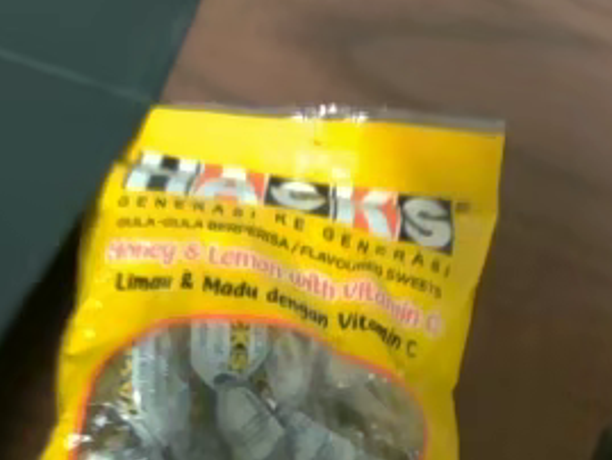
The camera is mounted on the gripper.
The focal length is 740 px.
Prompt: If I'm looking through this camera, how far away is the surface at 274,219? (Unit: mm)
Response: 190 millimeters.

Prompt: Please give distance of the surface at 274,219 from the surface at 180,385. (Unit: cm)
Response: 5.0 centimeters.

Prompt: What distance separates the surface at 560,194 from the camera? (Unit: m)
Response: 0.238 meters.

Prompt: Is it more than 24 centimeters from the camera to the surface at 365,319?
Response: No.

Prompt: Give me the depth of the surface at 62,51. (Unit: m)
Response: 0.226 meters.

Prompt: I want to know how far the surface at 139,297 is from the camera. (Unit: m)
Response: 0.172 meters.

